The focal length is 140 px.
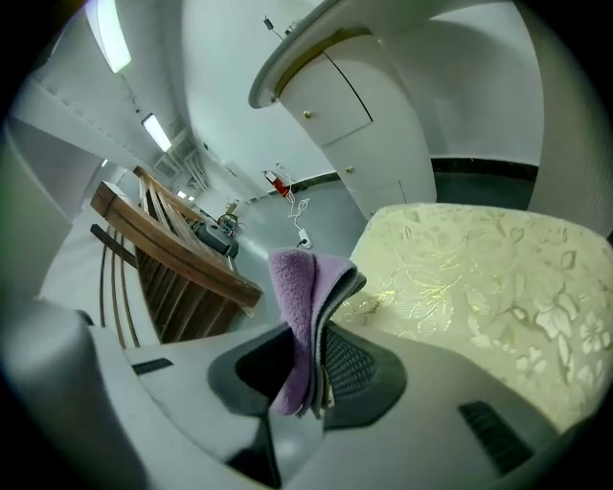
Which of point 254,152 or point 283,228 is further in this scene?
point 254,152

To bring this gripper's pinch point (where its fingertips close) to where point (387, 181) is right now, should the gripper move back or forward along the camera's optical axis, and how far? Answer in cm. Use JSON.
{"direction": "forward", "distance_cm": 31.8}

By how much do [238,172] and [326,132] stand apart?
9.323ft

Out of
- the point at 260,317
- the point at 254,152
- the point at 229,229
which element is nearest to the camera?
the point at 260,317

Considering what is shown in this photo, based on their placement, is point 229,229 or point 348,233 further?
point 229,229

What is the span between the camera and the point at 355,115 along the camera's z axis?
289 millimetres

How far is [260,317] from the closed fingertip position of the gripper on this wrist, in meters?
0.932

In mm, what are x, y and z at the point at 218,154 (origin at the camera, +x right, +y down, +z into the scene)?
(-1727, -1785, 2248)

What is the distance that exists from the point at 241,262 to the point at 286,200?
3.209ft

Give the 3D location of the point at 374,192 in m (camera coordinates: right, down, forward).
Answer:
(0.246, -0.199, 0.486)

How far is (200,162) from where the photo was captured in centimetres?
323.1

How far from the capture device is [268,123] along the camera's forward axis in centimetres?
102.6

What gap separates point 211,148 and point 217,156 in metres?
0.205

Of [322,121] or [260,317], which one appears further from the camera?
[260,317]

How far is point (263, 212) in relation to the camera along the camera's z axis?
227.2 cm

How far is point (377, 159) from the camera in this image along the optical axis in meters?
0.375

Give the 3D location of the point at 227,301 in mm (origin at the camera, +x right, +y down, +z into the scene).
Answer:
(-629, 431, 1001)

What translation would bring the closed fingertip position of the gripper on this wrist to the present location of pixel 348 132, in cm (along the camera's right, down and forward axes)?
(11.9, -37.6, 23.0)

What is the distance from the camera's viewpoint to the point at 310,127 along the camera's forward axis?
0.390 metres

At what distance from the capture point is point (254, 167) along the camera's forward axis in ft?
6.540

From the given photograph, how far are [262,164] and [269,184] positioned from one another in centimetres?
50.6

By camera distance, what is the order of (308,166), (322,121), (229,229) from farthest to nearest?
1. (229,229)
2. (308,166)
3. (322,121)

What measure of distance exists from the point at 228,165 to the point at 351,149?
3.042m

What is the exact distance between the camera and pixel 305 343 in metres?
0.082

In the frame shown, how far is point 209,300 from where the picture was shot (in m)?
1.081

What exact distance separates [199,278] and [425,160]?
1177mm

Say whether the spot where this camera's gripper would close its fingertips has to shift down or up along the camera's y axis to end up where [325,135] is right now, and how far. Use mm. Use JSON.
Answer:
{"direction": "up", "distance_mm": 399}
